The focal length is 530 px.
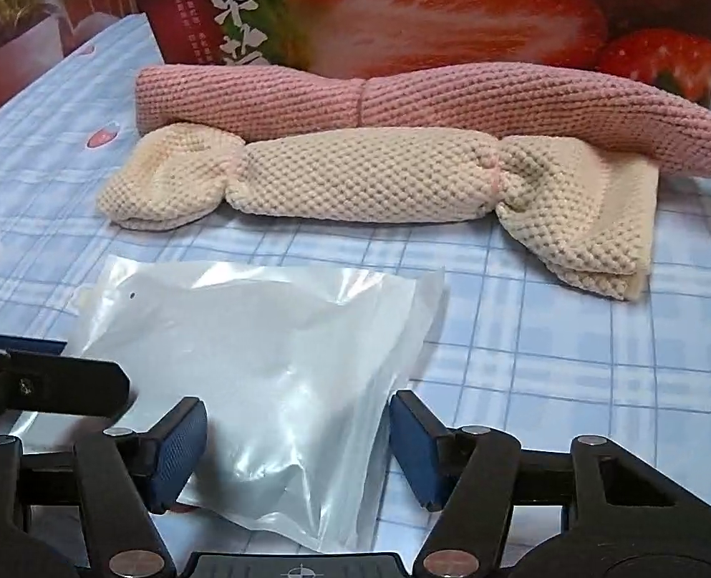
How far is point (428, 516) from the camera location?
137mm

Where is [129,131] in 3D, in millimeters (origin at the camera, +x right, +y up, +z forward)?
(-163, 115, 352)

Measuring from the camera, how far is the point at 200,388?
161 millimetres

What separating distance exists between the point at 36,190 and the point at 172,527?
0.287 m

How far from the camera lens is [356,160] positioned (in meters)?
0.224

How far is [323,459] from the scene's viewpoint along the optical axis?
14.1 centimetres

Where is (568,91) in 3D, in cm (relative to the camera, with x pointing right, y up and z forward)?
(9.0, 8.0, 19.9)

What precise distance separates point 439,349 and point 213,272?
0.091 m

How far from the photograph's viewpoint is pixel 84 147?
35.0cm

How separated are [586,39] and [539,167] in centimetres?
7.4

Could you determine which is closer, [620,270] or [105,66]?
[620,270]

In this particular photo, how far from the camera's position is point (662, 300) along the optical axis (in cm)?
18.1

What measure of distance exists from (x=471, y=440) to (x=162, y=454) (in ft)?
0.200

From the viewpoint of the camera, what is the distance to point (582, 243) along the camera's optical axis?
18.3 cm

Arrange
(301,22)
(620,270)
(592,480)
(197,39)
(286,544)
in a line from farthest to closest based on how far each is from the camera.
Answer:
(197,39)
(301,22)
(620,270)
(286,544)
(592,480)

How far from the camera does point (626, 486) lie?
0.078m
